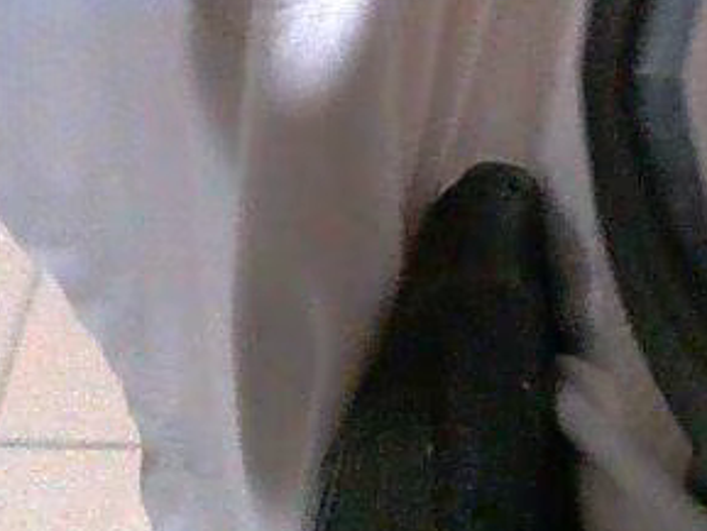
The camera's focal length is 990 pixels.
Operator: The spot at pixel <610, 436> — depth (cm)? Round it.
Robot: I'd estimate 6 centimeters.
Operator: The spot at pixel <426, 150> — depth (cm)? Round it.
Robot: I'd estimate 8 centimeters.
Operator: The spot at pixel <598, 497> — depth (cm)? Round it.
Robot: I'd estimate 6 centimeters.
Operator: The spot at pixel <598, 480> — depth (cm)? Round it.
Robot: I'd estimate 6 centimeters.
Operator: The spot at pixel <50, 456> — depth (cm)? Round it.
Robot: I'd estimate 82 centimeters.
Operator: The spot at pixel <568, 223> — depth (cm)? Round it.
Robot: I'd estimate 7 centimeters.
